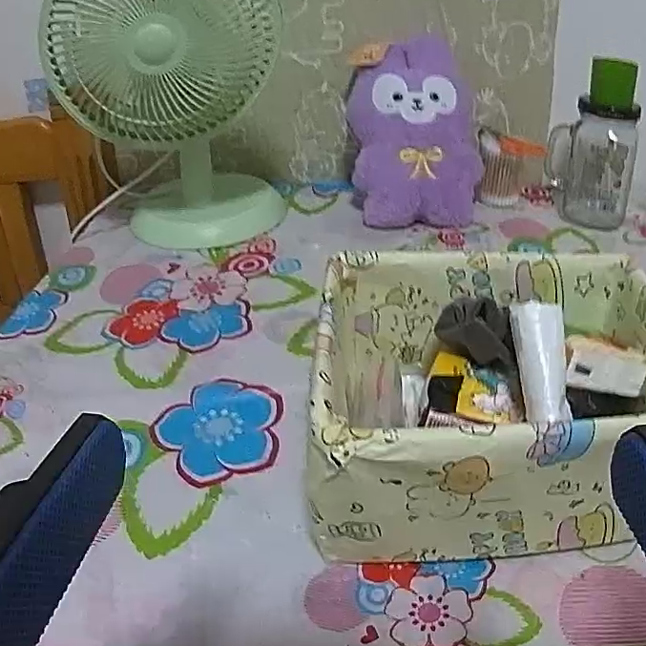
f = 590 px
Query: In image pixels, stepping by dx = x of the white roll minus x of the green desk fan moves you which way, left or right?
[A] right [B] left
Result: A
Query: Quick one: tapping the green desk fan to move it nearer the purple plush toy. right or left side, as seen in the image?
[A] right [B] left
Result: B
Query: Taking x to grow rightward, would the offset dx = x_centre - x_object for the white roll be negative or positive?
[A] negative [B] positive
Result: A
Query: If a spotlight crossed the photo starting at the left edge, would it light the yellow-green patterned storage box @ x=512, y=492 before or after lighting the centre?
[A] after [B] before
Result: A
